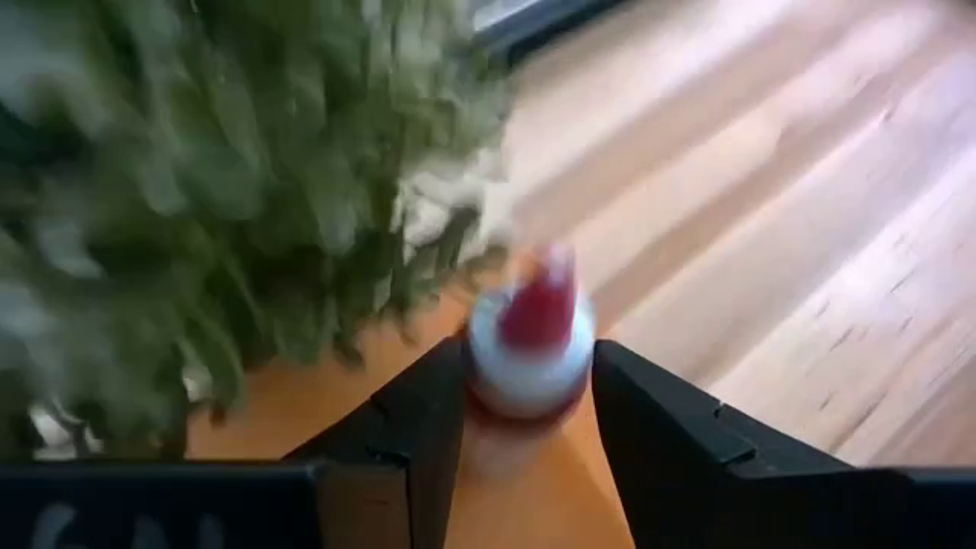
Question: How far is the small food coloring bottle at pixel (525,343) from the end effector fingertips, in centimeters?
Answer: 1.5 centimetres

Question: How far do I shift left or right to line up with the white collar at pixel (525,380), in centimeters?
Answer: left: 0.3 centimetres

